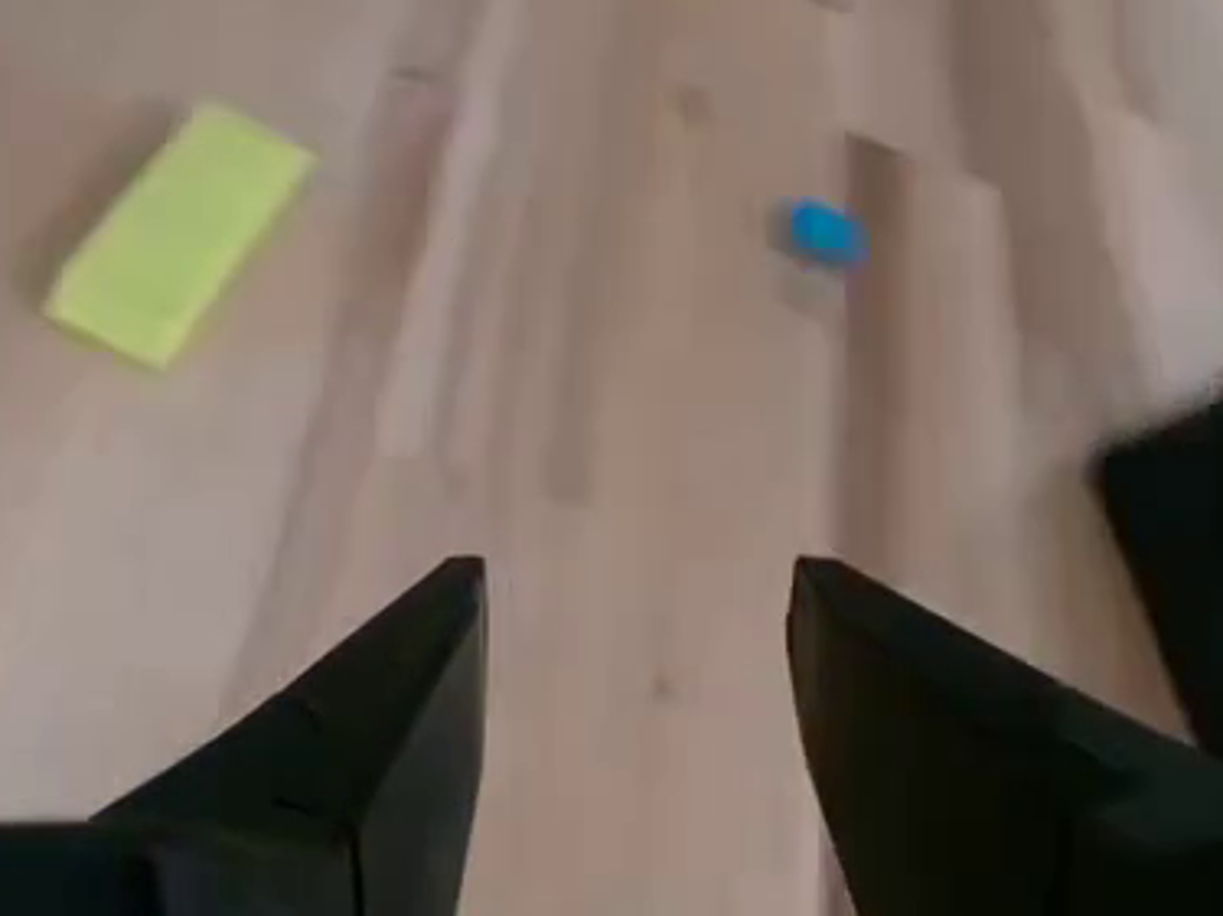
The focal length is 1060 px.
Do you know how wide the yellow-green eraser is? 2.2 cm
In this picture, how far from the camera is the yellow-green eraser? 17.5 cm
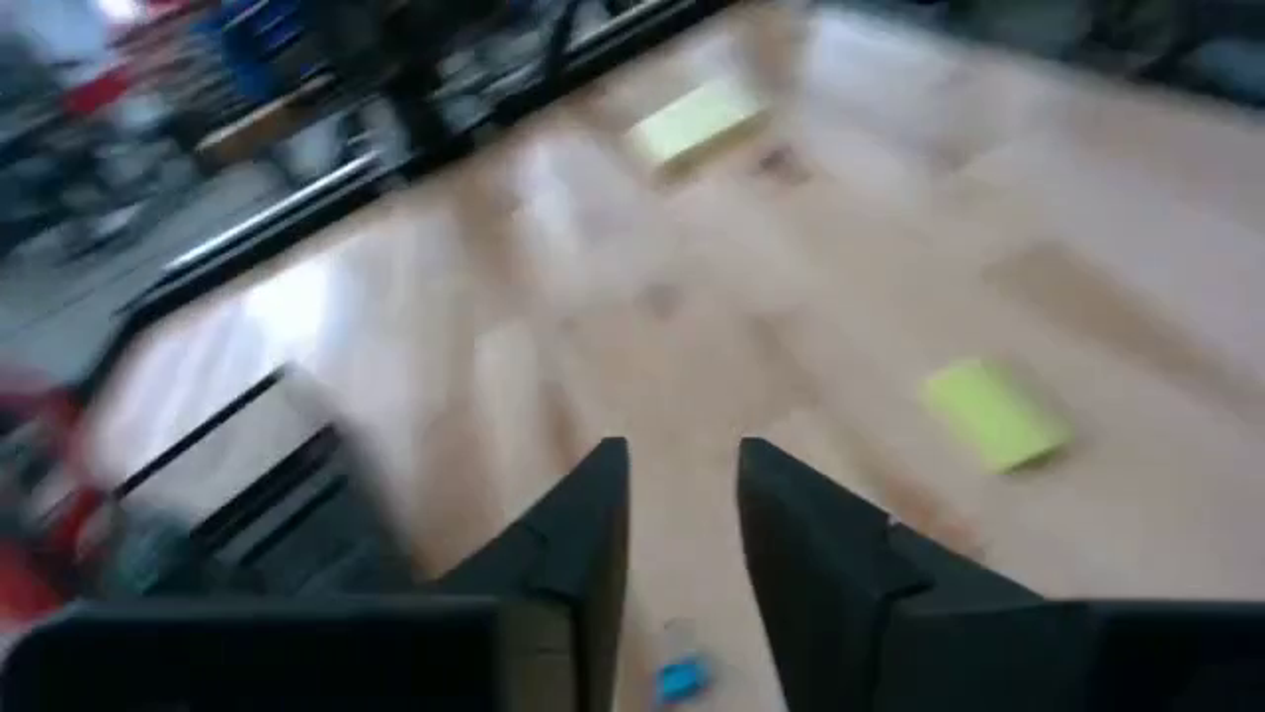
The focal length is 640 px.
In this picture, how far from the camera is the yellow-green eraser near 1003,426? 21.7 cm
